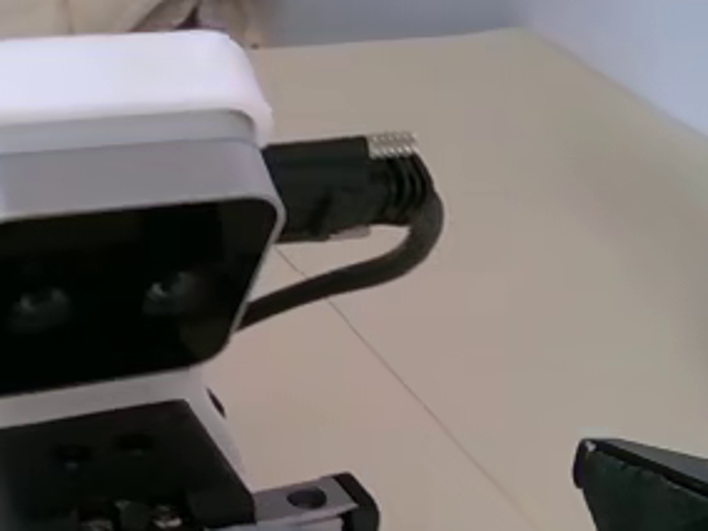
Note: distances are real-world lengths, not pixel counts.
Kindly provide the distance between pixel (233, 158) and pixel (83, 213).
My estimate is 21 millimeters.
Kindly provide the distance between pixel (23, 175) and pixel (355, 225).
My estimate is 62 millimeters.
Kindly provide the distance between pixel (484, 482) and pixel (28, 512).
My estimate is 312 millimeters.
Tell me if pixel (340, 178) is nearer to the camera than 400 millimeters.
yes
Which is closer: pixel (83, 213), pixel (355, 225)?
Looks like pixel (83, 213).
If I'm looking through this camera, how far away is pixel (233, 158)?
Estimated at 122 millimeters.
From the camera's point of view, which is nearer: pixel (484, 482) or pixel (23, 175)?
Pixel (23, 175).
